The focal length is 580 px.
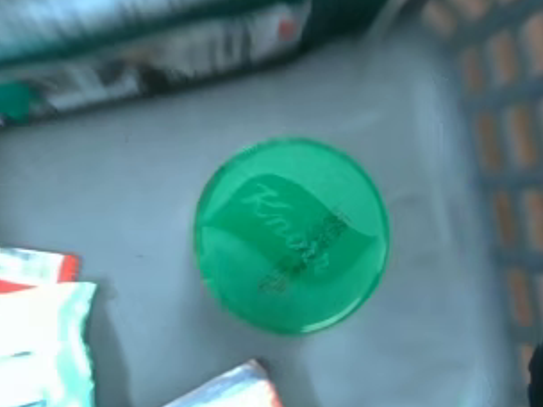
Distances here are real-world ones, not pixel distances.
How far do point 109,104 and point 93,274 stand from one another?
7.8 centimetres

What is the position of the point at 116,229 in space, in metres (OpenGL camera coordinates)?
(-0.071, -0.012, -0.263)

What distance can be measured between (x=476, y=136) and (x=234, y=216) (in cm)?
12.9

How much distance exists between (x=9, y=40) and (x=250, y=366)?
17.1cm

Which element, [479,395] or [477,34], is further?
[479,395]

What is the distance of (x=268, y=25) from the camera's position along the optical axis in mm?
218

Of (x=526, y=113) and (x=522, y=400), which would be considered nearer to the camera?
(x=526, y=113)

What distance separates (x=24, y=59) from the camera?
0.19 meters

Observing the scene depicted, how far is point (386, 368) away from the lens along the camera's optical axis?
0.918 feet

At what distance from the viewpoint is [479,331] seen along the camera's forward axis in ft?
0.93

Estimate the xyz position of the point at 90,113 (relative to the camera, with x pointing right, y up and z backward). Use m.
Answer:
(-0.083, 0.041, -0.259)

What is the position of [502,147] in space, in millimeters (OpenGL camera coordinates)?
(95, 24, -245)

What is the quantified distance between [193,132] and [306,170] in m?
0.09

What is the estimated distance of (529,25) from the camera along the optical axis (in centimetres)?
20.7

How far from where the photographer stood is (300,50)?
10.27 inches

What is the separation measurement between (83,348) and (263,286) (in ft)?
0.36

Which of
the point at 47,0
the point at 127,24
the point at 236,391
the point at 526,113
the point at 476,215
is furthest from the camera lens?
the point at 476,215

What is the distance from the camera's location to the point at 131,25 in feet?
0.61

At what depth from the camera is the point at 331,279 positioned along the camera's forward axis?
191mm

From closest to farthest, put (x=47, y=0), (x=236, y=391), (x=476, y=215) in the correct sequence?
(x=47, y=0) < (x=236, y=391) < (x=476, y=215)

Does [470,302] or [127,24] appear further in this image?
[470,302]

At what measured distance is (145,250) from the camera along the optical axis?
26.5 centimetres

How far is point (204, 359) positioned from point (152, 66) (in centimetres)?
13.5
